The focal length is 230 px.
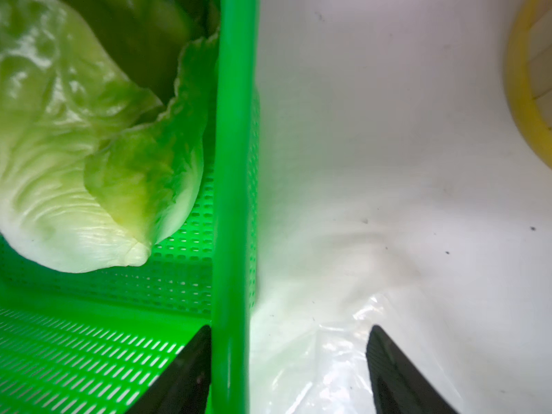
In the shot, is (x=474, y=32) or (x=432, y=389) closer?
(x=432, y=389)

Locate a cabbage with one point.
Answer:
[65,180]

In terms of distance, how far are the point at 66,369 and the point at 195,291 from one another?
0.088 meters

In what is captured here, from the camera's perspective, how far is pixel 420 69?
0.147 m

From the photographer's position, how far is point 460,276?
0.459ft

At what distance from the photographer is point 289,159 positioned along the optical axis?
17.3 cm

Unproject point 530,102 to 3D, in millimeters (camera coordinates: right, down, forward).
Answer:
(142, -54, 120)

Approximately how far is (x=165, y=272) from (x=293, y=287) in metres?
0.112

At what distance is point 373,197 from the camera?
0.155 meters

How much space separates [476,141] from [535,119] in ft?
0.087

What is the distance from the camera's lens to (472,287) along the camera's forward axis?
0.138 metres

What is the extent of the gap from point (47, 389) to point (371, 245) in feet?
0.723

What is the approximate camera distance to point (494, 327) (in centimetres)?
13.5

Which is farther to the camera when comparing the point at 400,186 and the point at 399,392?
the point at 400,186

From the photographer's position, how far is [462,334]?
140mm

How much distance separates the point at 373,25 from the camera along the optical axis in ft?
0.509

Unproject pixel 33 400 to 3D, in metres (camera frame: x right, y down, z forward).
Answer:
(-0.143, 0.107, 0.148)
